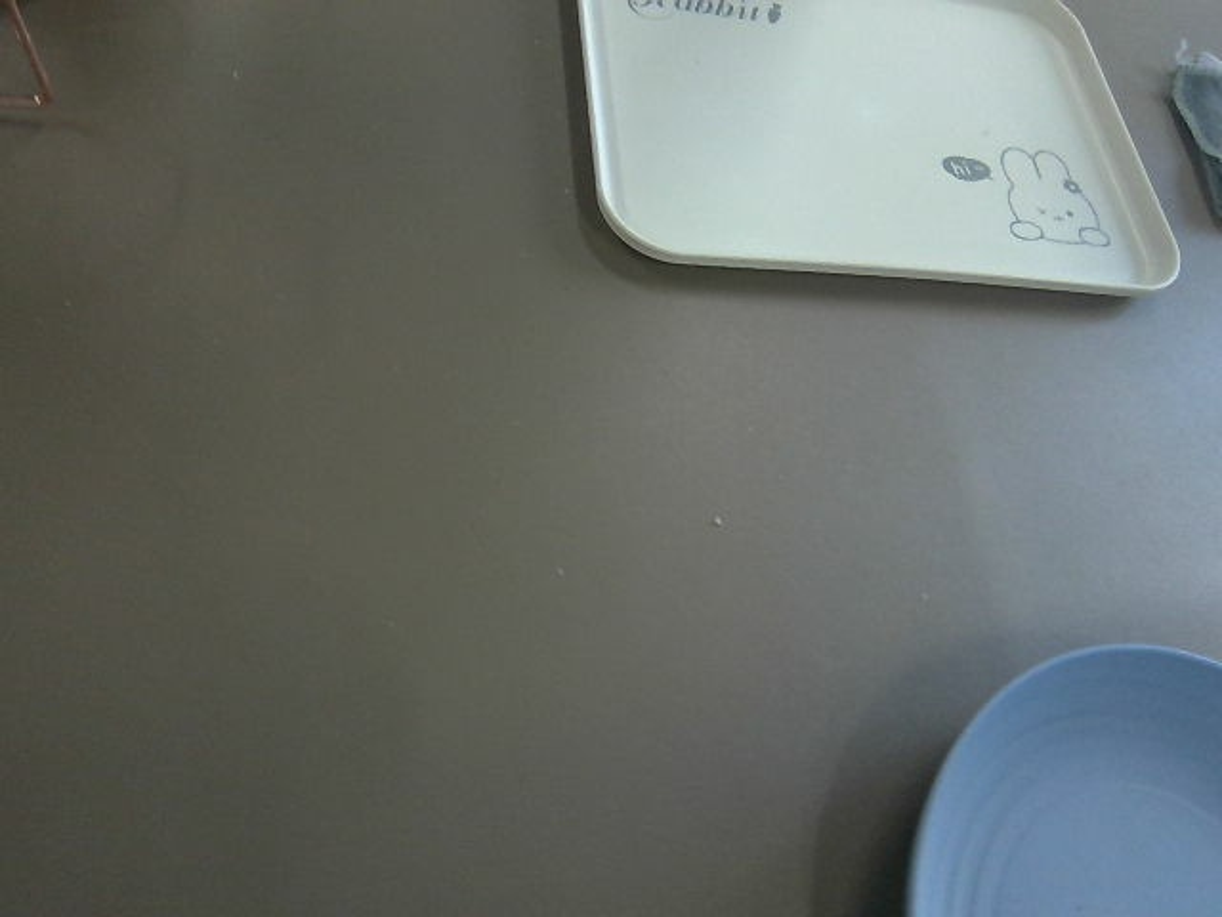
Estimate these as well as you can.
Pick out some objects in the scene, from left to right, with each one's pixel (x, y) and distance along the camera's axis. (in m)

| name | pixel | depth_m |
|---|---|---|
| copper wire rack | [42, 96] | 0.355 |
| white rectangular tray | [955, 140] | 0.467 |
| gray plastic object | [1091, 784] | 0.327 |
| gray plastic object | [1198, 79] | 0.537 |

